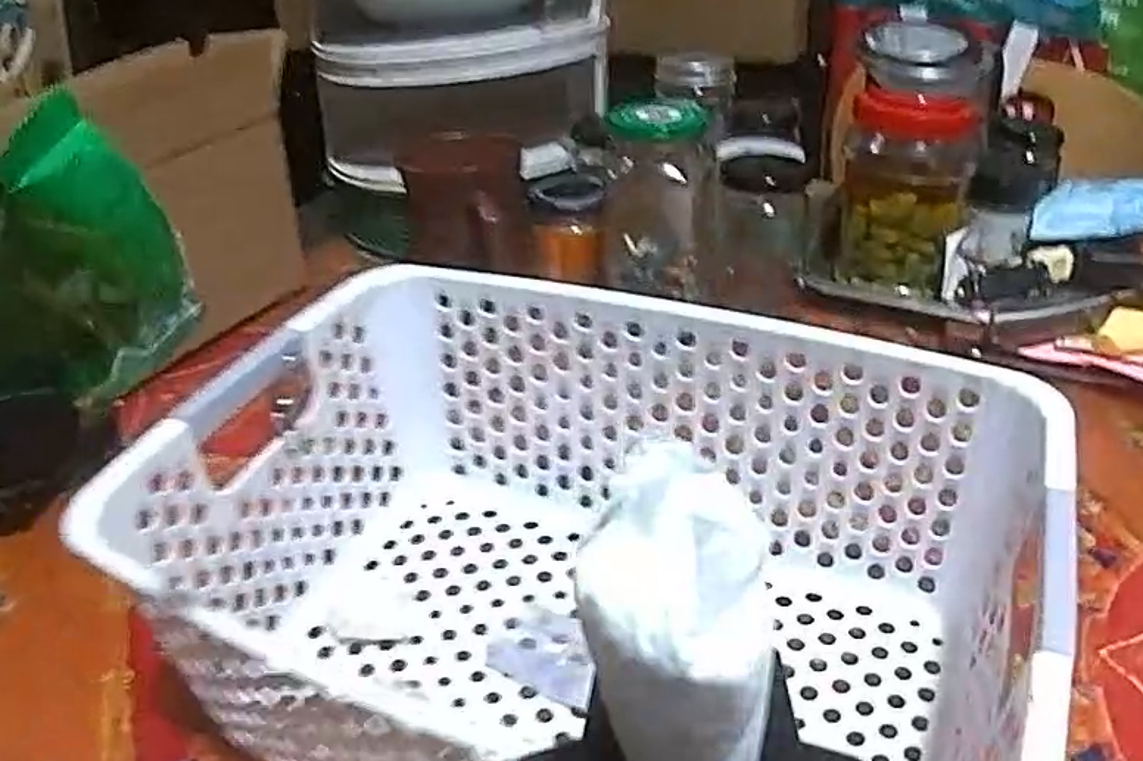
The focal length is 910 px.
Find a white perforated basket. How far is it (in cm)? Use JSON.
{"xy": [460, 421], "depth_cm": 42.5}
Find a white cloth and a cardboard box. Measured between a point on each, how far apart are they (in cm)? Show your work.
White cloth: pixel (673, 561), depth ≈ 7.4 cm
Cardboard box: pixel (190, 122), depth ≈ 50.0 cm
Offset in the image plane ≈ 38.4 cm
Depth offset = 50.0 - 7.4 = 42.6 cm
Distance = √(offset in the image plane² + depth offset²) = √(38.4² + 42.6²) = 57.4 cm
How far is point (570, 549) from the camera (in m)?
0.406
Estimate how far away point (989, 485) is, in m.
0.334
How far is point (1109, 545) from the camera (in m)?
0.422
